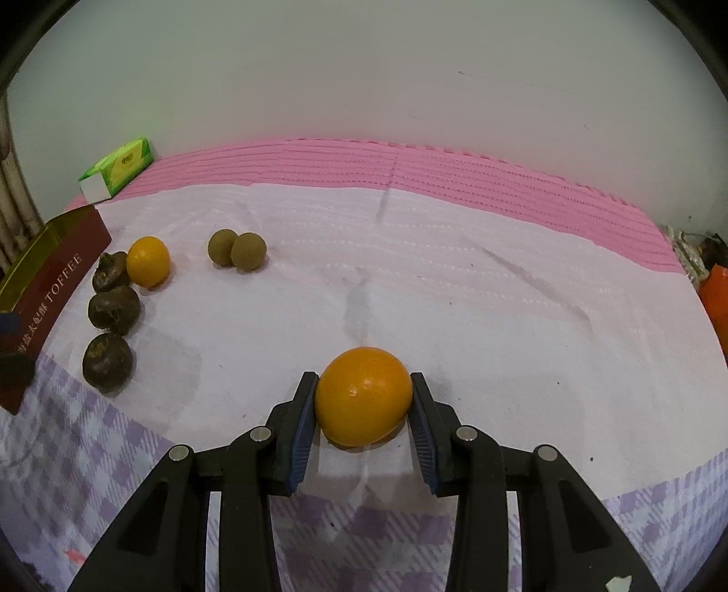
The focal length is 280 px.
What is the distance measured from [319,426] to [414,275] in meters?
0.11

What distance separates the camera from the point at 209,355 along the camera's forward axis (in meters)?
0.13

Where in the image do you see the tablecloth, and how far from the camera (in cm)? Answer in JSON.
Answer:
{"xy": [455, 282], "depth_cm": 17.0}

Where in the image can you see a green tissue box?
[116, 168]

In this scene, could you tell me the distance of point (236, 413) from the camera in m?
0.12

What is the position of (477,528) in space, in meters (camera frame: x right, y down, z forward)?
(0.025, 0.047, 0.043)

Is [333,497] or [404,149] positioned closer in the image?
[333,497]

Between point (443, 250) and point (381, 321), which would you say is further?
point (443, 250)

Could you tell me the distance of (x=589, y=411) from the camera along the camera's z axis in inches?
4.37

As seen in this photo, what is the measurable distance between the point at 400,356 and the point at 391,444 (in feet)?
0.14

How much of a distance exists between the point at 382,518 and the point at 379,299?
0.11 meters

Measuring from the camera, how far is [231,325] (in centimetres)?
14.8

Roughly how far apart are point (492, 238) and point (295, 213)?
0.533 feet

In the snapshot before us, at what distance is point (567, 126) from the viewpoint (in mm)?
249

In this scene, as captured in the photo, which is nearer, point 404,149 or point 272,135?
point 404,149

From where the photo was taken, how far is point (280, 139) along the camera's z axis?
0.35m

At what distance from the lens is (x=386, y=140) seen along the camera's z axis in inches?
13.17

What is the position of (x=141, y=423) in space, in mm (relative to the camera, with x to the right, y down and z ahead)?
(-117, 61, 105)

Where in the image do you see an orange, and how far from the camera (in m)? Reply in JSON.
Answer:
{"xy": [365, 402], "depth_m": 0.093}

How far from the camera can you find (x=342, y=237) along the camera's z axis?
197mm
